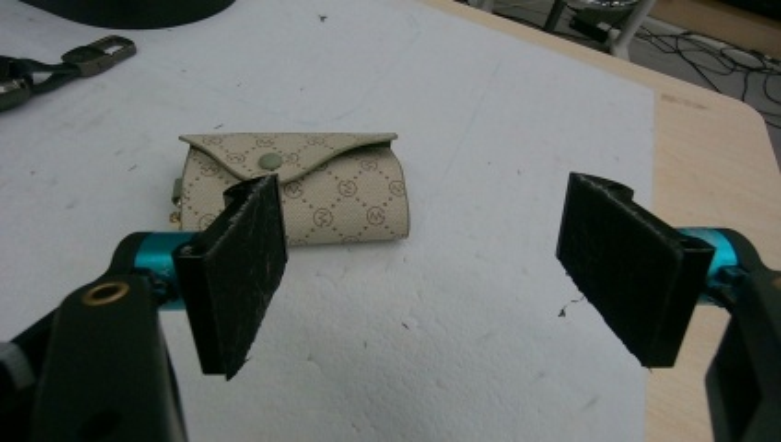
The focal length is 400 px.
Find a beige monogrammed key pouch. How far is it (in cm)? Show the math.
Position in the image: (343, 188)
Opposite edges: (293, 133), (293, 244)
Size in the image = 244 - 133 = 111 px
Physical size: about 5.5 cm
Distance from the camera = focal length * physical size / size in the image = 400 * 5.5 / 111 = 19.8 cm
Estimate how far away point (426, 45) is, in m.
0.319
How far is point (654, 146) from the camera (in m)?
0.300
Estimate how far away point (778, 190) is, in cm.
29.1
